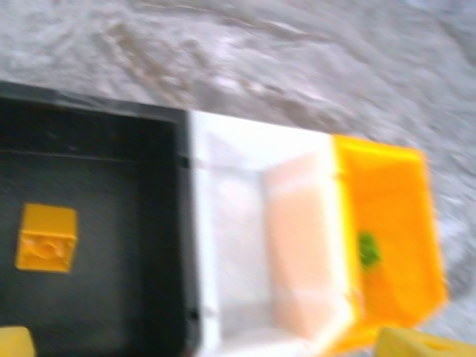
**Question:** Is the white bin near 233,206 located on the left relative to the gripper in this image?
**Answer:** no

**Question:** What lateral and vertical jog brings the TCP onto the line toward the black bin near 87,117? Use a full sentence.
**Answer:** Move 6.5 cm left and 3.6 cm up to align with the black bin near 87,117.

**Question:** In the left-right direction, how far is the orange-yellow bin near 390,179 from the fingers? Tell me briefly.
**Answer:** 19.0 cm right, approximately.

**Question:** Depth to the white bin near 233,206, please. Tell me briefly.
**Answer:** Looks like 31.2 cm.

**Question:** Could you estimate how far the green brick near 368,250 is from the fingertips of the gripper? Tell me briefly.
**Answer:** 30.5 cm away.

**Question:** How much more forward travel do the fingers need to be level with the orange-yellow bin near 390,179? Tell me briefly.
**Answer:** About 26.6 cm.

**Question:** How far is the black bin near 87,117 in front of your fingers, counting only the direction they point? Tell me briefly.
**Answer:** It's 13.2 cm.

